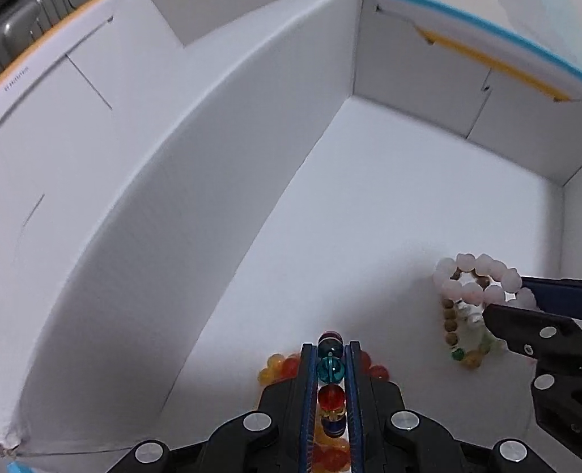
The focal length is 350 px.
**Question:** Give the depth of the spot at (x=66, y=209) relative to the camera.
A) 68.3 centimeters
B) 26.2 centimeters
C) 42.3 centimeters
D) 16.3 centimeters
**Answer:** B) 26.2 centimeters

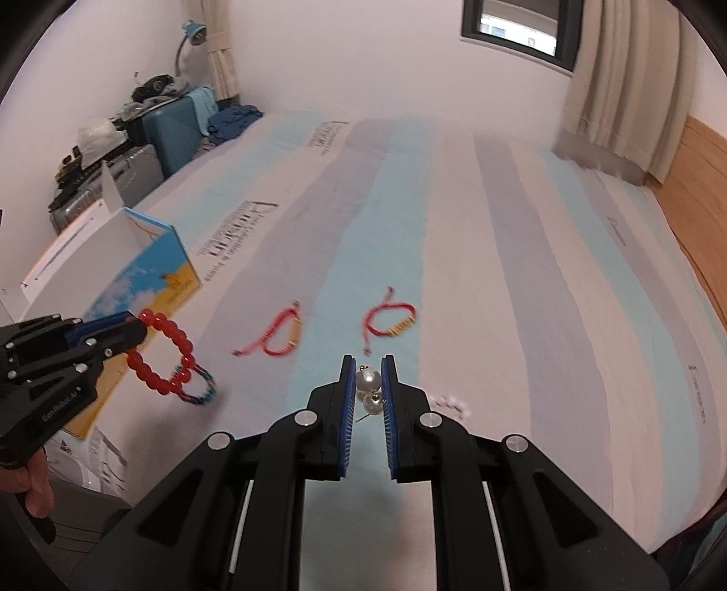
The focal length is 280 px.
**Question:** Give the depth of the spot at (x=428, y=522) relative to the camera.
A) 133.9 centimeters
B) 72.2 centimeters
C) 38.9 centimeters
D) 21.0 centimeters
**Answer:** D) 21.0 centimeters

